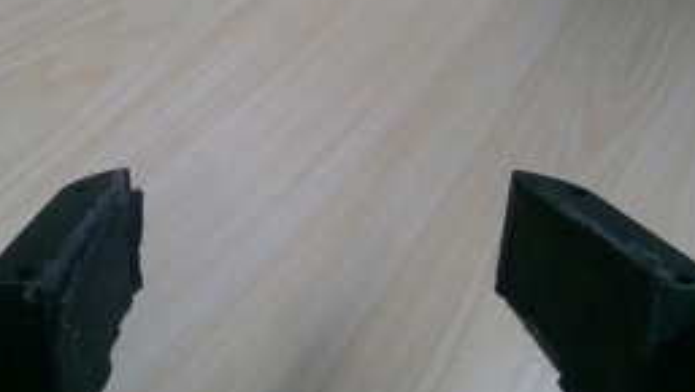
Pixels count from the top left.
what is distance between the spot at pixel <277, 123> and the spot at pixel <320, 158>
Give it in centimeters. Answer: 2.2
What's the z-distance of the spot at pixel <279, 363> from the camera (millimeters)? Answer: 166
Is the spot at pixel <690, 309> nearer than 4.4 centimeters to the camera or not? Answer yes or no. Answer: No.
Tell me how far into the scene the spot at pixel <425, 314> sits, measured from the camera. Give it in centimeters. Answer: 18.7
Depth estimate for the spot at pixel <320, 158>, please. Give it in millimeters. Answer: 213
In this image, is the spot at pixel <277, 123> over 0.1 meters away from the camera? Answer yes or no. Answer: Yes.
